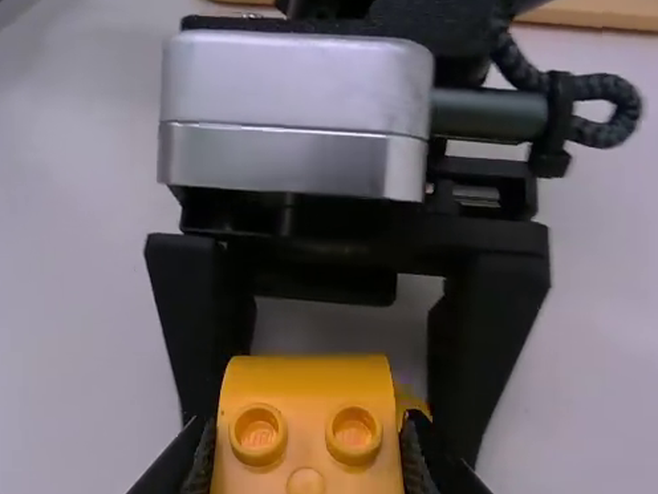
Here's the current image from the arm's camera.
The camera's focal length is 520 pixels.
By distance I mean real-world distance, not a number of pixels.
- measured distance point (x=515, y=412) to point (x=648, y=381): 52 millimeters
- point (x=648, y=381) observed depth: 187 millimeters
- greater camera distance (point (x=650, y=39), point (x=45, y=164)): Point (x=650, y=39)
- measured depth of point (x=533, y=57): 353 millimeters
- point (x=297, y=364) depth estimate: 103 millimeters
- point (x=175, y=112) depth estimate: 86 millimeters
